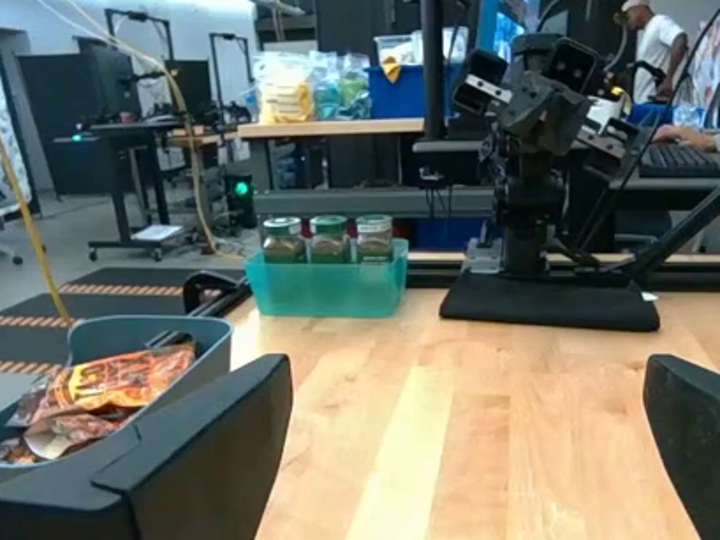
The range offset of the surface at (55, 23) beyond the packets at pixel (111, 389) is 219.6 in.
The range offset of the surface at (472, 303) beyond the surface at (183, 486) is 23.4 in.
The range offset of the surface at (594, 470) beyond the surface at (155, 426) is 11.5 in.
